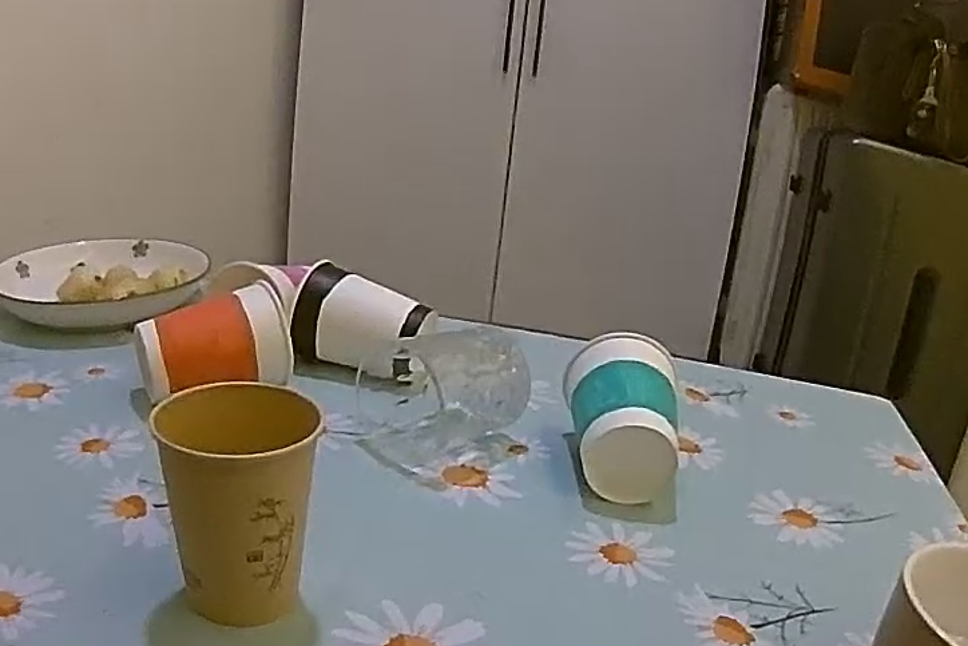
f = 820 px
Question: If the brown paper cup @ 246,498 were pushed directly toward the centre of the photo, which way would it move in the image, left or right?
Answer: right

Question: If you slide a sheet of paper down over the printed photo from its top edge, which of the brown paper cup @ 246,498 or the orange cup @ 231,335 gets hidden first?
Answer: the orange cup

